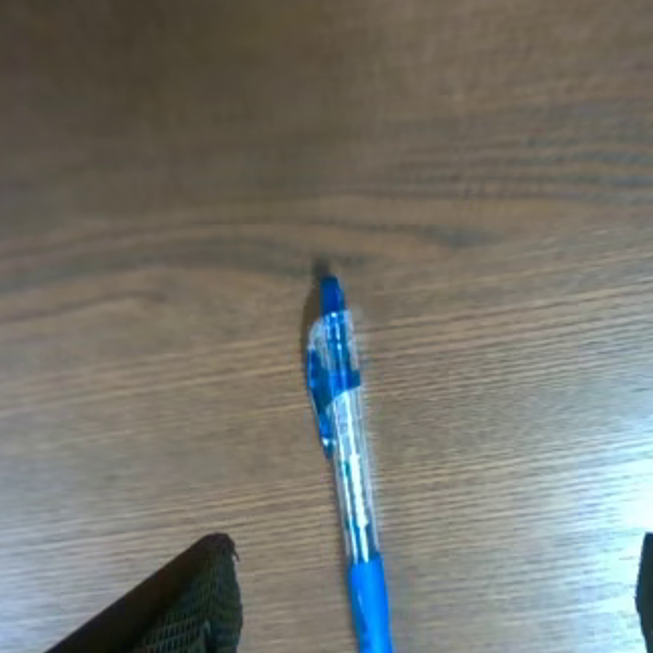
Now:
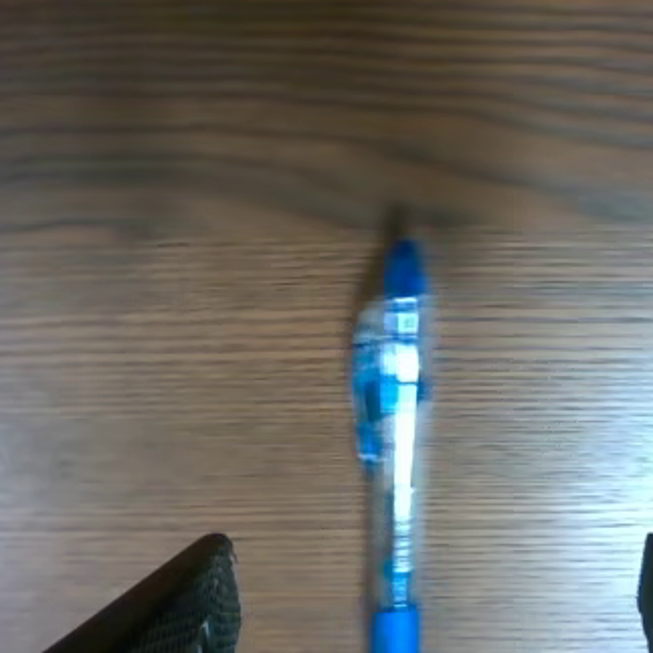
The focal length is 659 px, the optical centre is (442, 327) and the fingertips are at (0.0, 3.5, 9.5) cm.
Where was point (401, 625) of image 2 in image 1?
[370, 575]
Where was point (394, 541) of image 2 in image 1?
[354, 500]
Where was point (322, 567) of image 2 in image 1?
[307, 540]
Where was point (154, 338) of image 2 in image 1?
[168, 371]
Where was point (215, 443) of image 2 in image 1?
[216, 447]
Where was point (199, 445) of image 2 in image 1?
[204, 451]
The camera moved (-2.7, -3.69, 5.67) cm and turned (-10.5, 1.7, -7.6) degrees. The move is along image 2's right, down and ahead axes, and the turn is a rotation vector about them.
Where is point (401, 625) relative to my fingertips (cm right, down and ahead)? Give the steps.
Same point in image 1: (370, 575)
Lens distortion: small
With the camera's turn undone = (370, 575) rotated by (10.5, -1.7, 7.6) degrees = (331, 434)
Disparity in y = 434 − 625 = -191 px
Pixels from centre = 434 − 327 = 107 px
Depth = (focal length × move down − pixels from centre × move ahead) ÷ disparity = (659 × (-3.69) − 107 × 5.67) ÷ (-191) = (-2431.71 − 606.69) ÷ (-191) = -3038.4 ÷ (-191) = 15.9 cm
Right of the camera = (x − centre x) × depth ÷ focal length = (401 − 442) × 15.9 ÷ 659 = -1.0 cm
Down from the camera = (y − centre y) × depth ÷ focal length = (625 − 327) × 15.9 ÷ 659 = 7.2 cm
From the fingertips = (right, down, depth) − fingertips = (-1.0, 7.2, 15.9) − (0.0, 3.5, 9.5) = (-1.0, 3.7, 6.4) cm
Between the fingers? no
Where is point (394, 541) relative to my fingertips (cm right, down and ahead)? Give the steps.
Same point in image 1: (354, 500)
Lens distortion: small
With the camera's turn undone = (354, 500) rotated by (10.5, -1.7, 7.6) degrees = (323, 362)
Disparity in y = 362 − 541 = -179 px
Pixels from centre = 362 − 327 = 35 px
Depth = (focal length × move down − pixels from centre × move ahead) ÷ disparity = (659 × (-3.69) − 35 × 5.67) ÷ (-179) = (-2431.71 − 198.45) ÷ (-179) = -2630.16 ÷ (-179) = 14.7 cm
Right of the camera = (x − centre x) × depth ÷ focal length = (394 − 442) × 14.7 ÷ 659 = -1.1 cm
Down from the camera = (y − centre y) × depth ÷ focal length = (541 − 327) × 14.7 ÷ 659 = 4.8 cm
From the fingertips = (right, down, depth) − fingertips = (-1.1, 4.8, 14.7) − (0.0, 3.5, 9.5) = (-1.1, 1.3, 5.2) cm
Between the fingers? no
